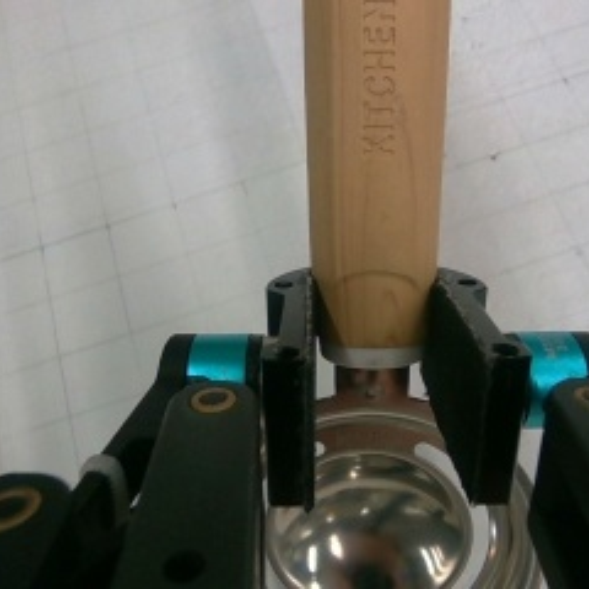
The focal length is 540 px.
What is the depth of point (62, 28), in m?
0.207
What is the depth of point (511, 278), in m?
0.165
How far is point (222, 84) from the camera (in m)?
0.194
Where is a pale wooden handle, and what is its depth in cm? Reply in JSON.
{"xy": [376, 40], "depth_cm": 8.6}
